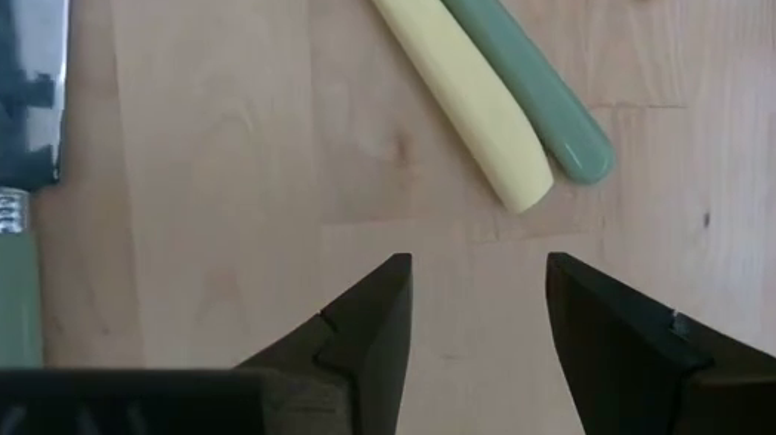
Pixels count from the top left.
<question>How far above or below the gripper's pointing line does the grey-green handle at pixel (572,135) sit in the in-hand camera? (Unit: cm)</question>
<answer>Move 1.7 cm up.</answer>
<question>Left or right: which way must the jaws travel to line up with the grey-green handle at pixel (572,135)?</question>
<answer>Pretty sure it's right.</answer>
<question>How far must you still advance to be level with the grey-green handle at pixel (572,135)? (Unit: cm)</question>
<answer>5.7 cm more.</answer>
